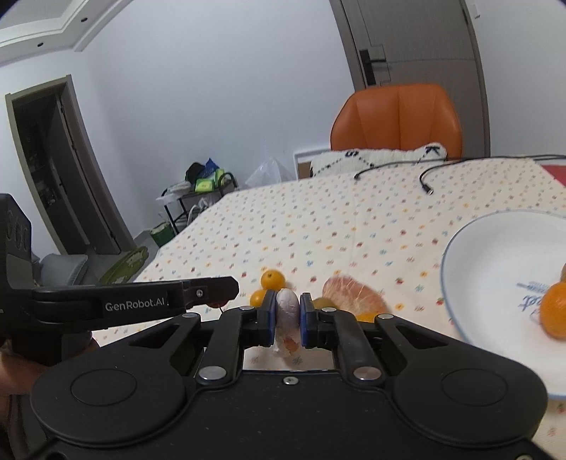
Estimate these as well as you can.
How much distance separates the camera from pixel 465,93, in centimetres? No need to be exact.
About 123 centimetres from the camera.
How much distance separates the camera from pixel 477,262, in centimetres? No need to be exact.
About 20 centimetres from the camera.
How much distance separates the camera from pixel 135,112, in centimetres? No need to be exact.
About 188 centimetres from the camera.
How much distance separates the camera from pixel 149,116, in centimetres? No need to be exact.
About 187 centimetres from the camera.
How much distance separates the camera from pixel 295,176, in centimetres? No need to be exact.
About 179 centimetres from the camera.
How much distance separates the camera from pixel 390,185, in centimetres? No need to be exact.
About 43 centimetres from the camera.
